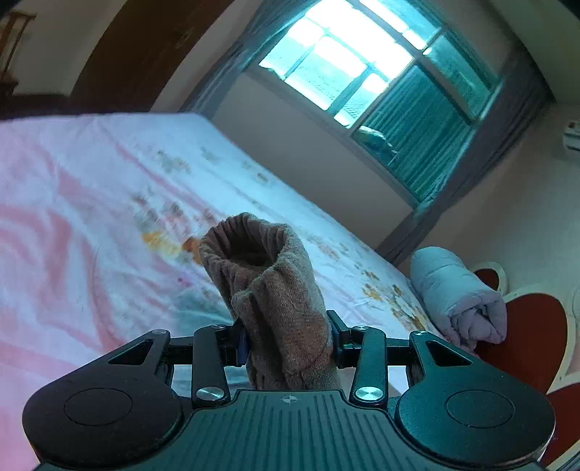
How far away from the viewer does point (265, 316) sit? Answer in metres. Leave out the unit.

0.13

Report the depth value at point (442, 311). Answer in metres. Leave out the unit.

1.05

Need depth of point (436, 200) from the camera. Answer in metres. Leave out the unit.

1.73

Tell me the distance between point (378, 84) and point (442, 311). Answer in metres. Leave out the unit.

1.53

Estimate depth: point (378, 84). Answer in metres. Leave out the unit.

1.58

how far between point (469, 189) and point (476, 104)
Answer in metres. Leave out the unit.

0.72

